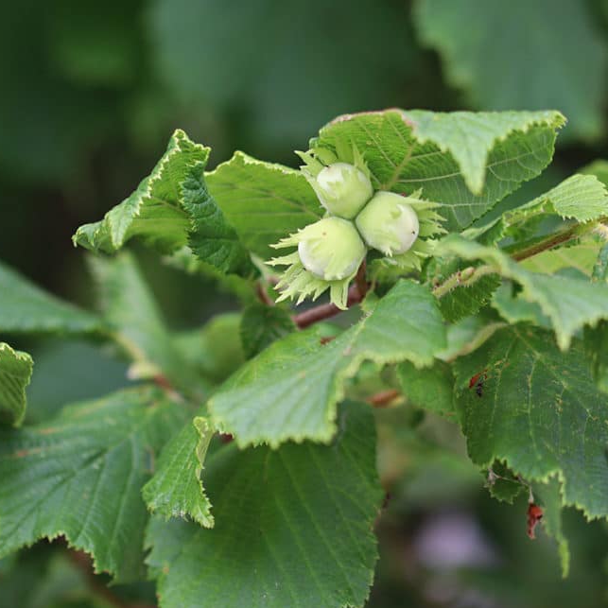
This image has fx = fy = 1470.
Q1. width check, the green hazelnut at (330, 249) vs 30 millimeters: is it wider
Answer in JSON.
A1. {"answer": false}

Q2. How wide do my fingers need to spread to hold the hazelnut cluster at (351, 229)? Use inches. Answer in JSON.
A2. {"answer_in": 1.5}

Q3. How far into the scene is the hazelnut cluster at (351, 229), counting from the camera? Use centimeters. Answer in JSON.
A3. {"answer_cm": 33.6}

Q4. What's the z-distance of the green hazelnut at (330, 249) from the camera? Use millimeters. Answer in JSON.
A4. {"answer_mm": 332}

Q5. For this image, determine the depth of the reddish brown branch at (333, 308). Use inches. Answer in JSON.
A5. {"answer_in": 14.5}

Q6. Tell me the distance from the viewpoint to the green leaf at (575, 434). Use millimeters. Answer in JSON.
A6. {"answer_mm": 335}

